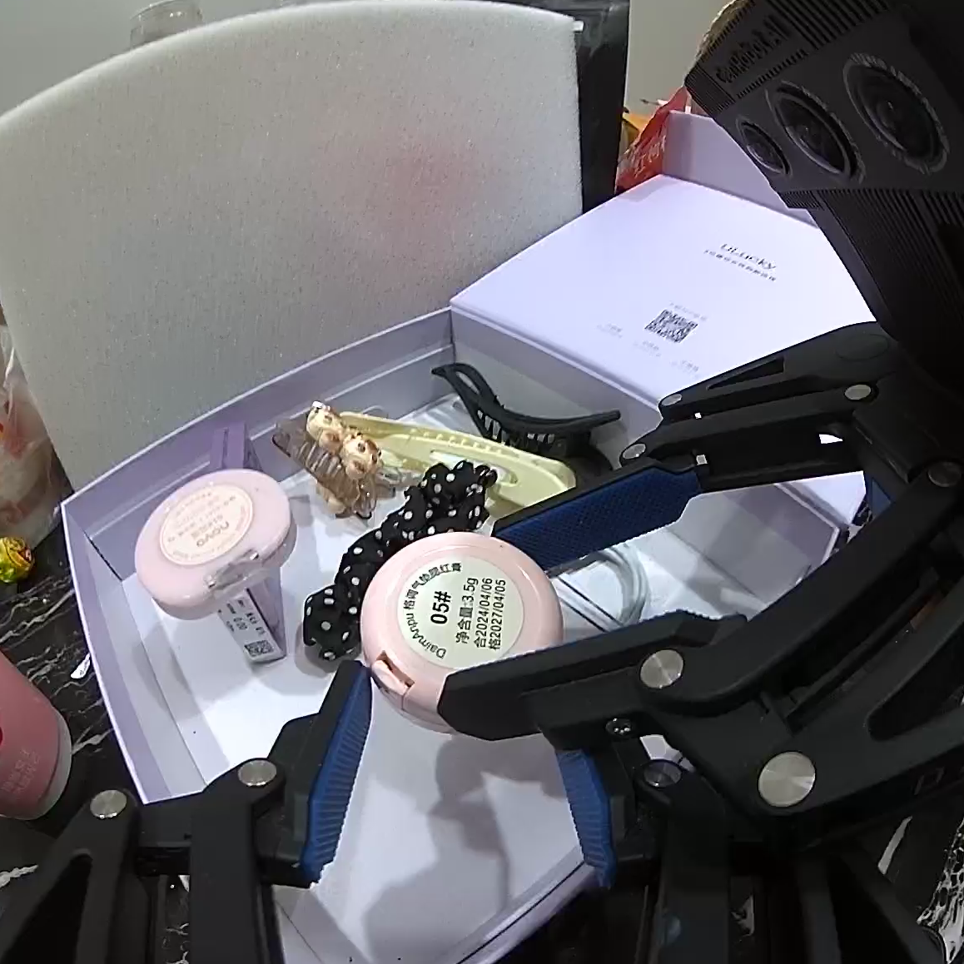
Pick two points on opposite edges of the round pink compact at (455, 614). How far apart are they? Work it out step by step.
Actual span ≈ 4.7 cm
Opposite edges: (375, 679), (528, 557)
Span in pixels = √((528 - 375)² + (679 - 557)²) = 196 px
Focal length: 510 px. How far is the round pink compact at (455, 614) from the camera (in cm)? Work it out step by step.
Depth = focal length × actual span / span in pixels = 510 × 4.7 / 196 = 12.2 cm
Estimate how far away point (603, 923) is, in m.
0.120
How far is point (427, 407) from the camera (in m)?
0.277
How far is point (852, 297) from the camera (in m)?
0.186
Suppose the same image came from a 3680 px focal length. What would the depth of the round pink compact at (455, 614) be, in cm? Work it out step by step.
Depth = focal length × actual span / span in pixels = 3680 × 4.7 / 196 = 88.2 cm
